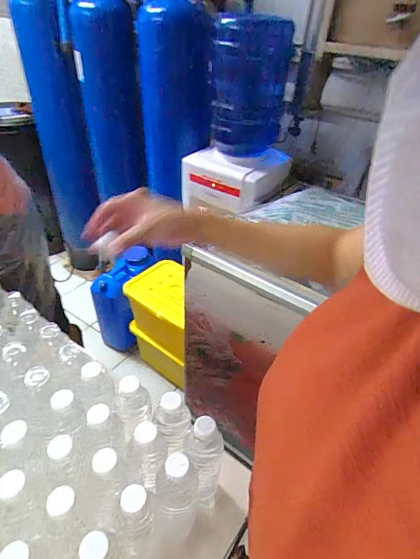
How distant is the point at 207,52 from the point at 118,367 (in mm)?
1318

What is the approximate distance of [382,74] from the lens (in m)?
1.266

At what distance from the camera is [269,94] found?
4.058ft

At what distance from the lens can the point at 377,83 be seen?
4.188ft

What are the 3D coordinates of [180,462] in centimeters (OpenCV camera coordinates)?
(-3.5, 21.3, 41.2)

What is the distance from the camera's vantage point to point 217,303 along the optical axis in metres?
1.013

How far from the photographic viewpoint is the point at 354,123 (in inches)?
52.69

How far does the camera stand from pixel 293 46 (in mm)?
1180

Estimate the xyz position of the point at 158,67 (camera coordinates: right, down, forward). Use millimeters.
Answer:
(-165, -688, 1149)

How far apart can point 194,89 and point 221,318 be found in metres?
0.736

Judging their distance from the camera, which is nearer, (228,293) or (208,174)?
(228,293)

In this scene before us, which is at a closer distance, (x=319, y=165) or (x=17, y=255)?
(x=17, y=255)

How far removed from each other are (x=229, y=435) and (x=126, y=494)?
2.965 feet

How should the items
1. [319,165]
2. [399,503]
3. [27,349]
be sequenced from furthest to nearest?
[319,165]
[27,349]
[399,503]

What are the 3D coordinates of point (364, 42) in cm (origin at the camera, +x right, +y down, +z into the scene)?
(44.3, -68.0, 102.0)

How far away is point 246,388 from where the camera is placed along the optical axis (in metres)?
1.067

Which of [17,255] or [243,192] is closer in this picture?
[17,255]

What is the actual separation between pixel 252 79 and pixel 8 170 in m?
0.809

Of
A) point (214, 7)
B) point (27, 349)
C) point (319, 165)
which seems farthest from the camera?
point (319, 165)

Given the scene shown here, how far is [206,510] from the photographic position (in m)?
0.524

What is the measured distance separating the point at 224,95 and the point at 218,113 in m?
0.063

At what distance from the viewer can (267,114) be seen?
127.2 centimetres

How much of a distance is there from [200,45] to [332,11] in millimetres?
377
